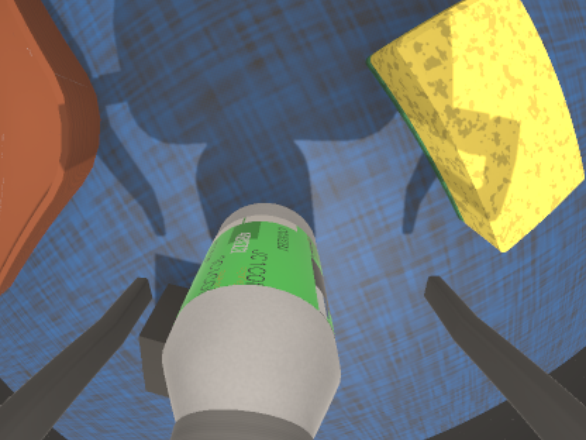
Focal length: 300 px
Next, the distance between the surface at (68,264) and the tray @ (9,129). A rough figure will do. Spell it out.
Eight centimetres.
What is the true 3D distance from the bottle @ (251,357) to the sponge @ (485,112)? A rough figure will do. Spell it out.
Nine centimetres.
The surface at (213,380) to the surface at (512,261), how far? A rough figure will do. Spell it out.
Seventeen centimetres.
